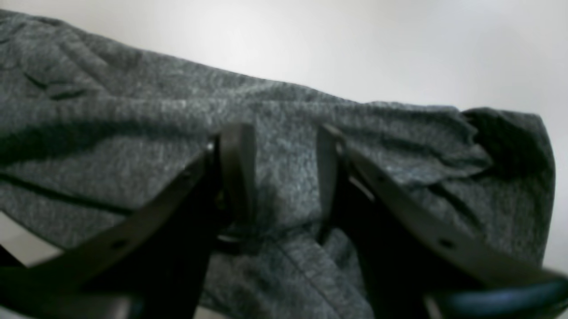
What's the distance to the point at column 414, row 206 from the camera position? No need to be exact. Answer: Depth: 65 mm.
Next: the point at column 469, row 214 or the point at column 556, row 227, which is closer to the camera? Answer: The point at column 469, row 214 is closer to the camera.
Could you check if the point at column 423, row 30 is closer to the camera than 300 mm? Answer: Yes
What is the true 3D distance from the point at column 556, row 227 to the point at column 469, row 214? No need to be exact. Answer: Around 79 mm.
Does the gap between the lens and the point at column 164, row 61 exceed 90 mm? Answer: Yes
